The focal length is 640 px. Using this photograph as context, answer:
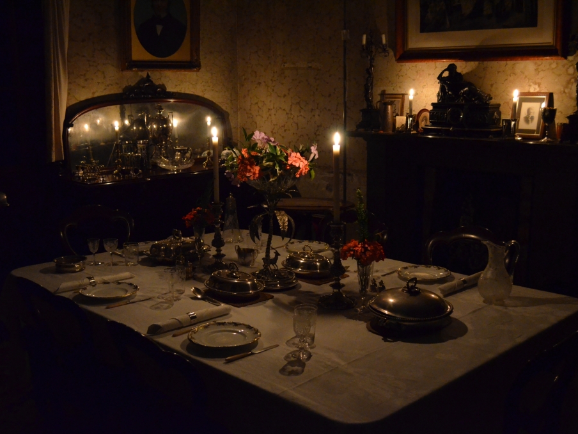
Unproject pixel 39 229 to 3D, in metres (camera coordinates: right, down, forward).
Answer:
(-1.57, 0.08, 4.06)

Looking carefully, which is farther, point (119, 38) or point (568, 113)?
point (119, 38)

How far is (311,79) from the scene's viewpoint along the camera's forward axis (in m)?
4.99

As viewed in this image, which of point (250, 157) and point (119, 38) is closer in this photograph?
point (250, 157)

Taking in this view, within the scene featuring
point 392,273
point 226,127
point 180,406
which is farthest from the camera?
point 226,127

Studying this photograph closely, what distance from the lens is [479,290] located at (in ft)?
6.98

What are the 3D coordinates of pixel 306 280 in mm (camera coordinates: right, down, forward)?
(66, 236, 2394)

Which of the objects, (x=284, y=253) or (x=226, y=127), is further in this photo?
(x=226, y=127)

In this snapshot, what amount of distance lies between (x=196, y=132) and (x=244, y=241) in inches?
93.5

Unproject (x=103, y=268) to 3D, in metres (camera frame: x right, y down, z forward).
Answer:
(-0.74, 0.20, 2.56)

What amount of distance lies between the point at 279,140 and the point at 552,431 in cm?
396

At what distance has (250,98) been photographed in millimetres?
5426

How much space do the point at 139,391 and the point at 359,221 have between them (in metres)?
0.84

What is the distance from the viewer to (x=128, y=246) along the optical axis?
2614 millimetres

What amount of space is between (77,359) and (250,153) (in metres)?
0.87

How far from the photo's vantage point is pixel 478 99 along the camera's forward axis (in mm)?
3842

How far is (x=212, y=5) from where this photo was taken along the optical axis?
5.19 meters

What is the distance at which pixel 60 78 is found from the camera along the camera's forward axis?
420 cm

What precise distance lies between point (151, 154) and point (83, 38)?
93 cm

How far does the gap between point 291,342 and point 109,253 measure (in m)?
1.24

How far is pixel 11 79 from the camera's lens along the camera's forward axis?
410 cm

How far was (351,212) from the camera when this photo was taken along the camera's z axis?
120 inches

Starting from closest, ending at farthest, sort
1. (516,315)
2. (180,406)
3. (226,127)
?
(180,406) < (516,315) < (226,127)
